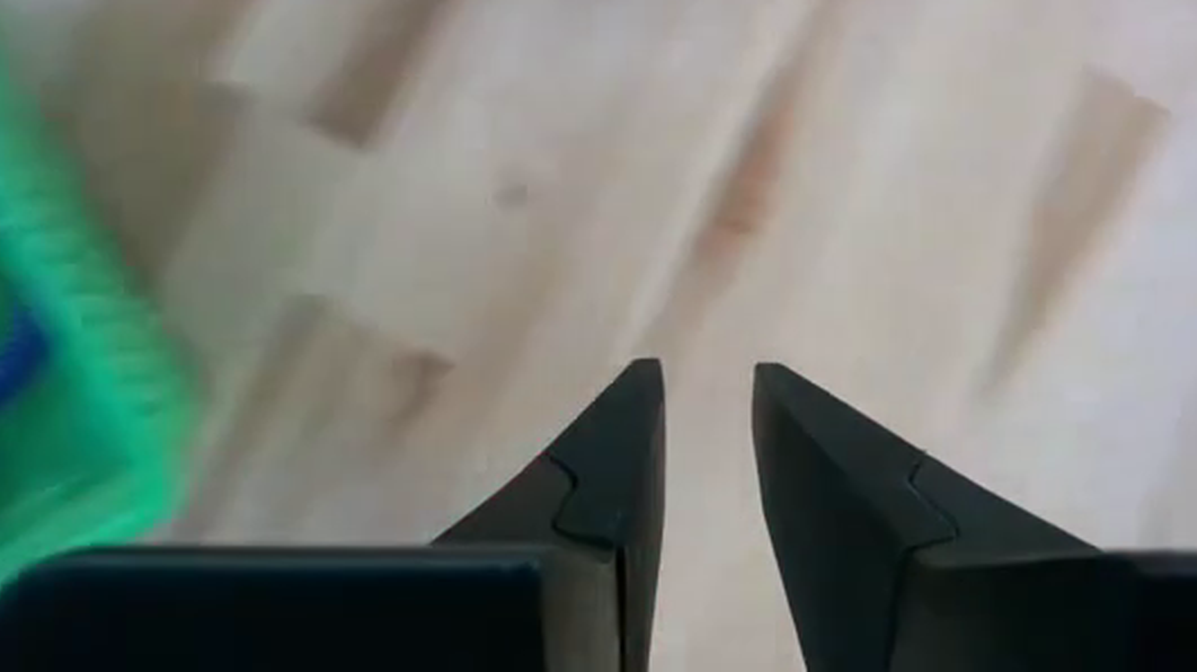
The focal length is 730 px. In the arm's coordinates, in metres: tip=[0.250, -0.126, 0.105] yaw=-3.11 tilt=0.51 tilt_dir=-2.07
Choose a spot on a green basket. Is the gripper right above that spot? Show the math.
Green basket: at (82, 443)
Spot straight below the gripper: (579, 369)
Offset right in the picture ~ -0.122 m
Offset up in the picture ~ -0.016 m
Picture right, in the arm's axes = (cos(yaw), sin(yaw)) = (cos(-3.11), sin(-3.11)) = (-1.000, -0.032)
Picture up, in the arm's axes = (-sin(yaw), cos(yaw)) = (0.032, -1.000)
Move = offset right * picture right + offset up * picture up = -0.122 * (-1.000, -0.032) + (-0.016) * (0.032, -1.000) = (0.121, 0.020) m
New position = tip + move = (0.250, -0.126) + (0.121, 0.020) = (0.371, -0.106) m
Distance to move = sqrt(0.121**2 + 0.020**2) = 0.123 m
Lined up (within 0.02 m)? 0.123 >= 0.02, so no
